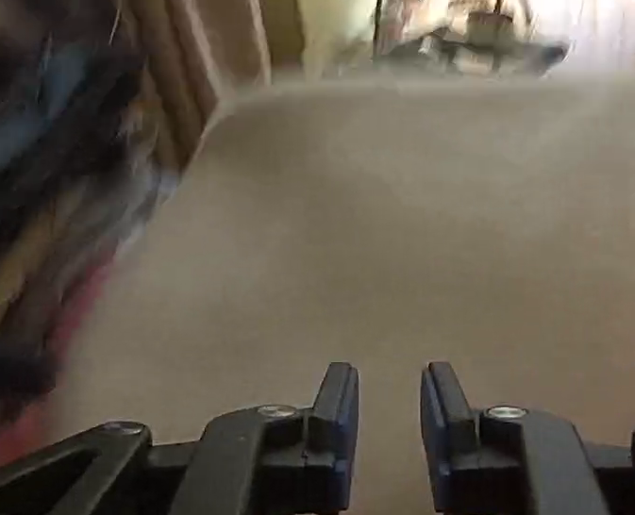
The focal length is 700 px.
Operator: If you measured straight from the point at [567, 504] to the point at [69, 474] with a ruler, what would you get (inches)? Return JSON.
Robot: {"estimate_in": 2.4}
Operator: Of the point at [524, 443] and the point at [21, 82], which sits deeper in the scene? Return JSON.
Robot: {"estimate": "point at [21, 82]"}
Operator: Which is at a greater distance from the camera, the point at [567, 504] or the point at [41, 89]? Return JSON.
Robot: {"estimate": "point at [41, 89]"}
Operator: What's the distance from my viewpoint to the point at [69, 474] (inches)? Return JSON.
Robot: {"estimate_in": 3.3}
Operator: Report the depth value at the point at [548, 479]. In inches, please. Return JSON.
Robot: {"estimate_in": 3.0}
